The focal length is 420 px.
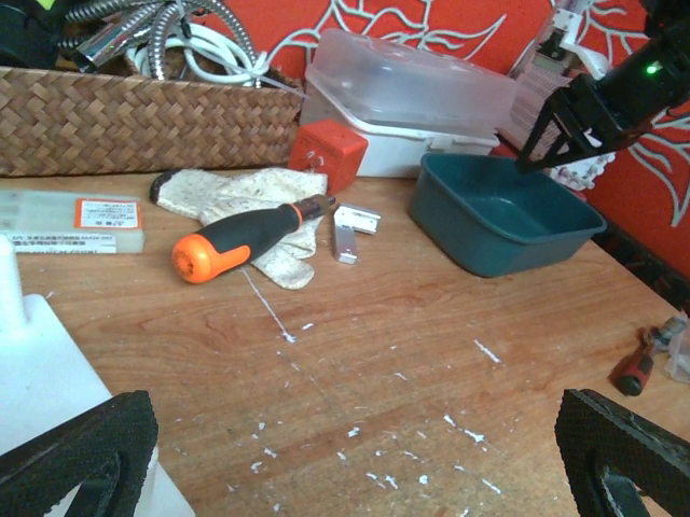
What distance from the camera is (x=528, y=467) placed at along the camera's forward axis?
28.1cm

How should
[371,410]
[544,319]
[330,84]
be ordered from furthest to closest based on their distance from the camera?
1. [330,84]
2. [544,319]
3. [371,410]

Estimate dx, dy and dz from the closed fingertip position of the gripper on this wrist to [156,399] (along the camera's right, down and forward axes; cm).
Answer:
(-10.9, 4.1, 13.5)

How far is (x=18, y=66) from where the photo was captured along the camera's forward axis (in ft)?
0.909

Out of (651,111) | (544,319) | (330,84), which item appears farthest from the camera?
(330,84)

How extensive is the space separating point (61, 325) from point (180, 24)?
0.978 feet

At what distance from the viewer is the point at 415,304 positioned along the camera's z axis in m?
0.374

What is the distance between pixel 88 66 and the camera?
12.48 inches

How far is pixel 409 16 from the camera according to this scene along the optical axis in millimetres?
616

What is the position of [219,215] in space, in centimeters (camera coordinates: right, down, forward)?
(-11.3, -4.1, 35.8)

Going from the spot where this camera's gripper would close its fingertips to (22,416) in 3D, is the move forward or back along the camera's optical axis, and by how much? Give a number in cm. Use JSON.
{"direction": "forward", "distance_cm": 9.3}

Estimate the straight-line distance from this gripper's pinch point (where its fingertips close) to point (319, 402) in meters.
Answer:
0.179

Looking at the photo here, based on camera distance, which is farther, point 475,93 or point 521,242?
point 475,93

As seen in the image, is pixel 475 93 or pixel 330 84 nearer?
pixel 330 84

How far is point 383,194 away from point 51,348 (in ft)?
1.244

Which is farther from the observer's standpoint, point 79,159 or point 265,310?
point 79,159

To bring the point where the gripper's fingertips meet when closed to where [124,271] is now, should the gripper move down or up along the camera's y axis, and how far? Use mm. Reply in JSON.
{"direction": "up", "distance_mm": 28}

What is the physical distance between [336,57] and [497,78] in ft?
0.698

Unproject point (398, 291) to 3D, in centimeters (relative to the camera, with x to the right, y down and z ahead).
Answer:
(4.1, 2.5, 37.9)

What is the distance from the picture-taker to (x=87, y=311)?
0.256 metres

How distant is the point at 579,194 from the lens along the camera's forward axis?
2.207ft

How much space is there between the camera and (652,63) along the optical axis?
343 millimetres

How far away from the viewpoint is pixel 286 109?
41.1cm

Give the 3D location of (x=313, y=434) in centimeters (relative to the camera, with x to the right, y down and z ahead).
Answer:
(-2.3, 10.0, 24.7)

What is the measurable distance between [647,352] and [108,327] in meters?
0.488

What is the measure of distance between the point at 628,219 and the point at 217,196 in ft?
2.135

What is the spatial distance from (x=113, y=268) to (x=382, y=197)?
12.11 inches
